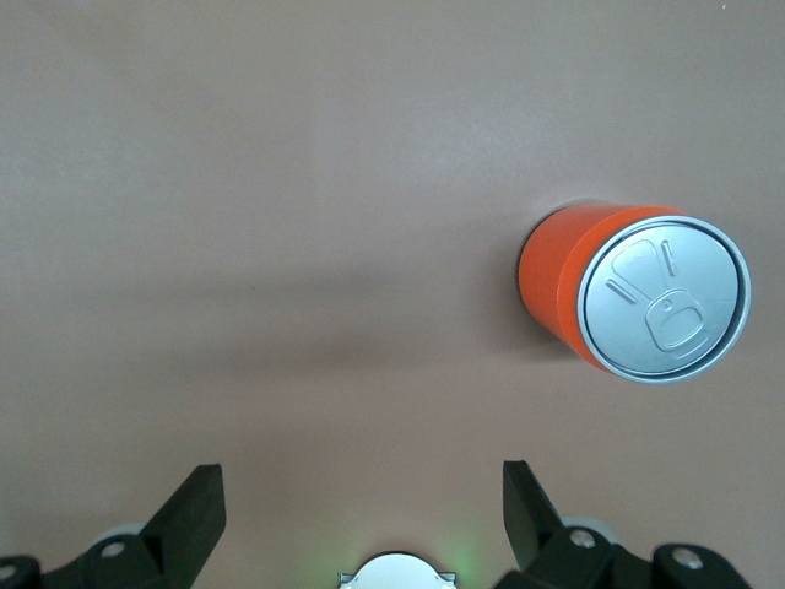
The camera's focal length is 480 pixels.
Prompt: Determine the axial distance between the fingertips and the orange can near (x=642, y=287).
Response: 28.2 centimeters

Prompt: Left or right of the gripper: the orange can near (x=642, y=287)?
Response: right

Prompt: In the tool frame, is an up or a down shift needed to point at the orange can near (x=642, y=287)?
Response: up

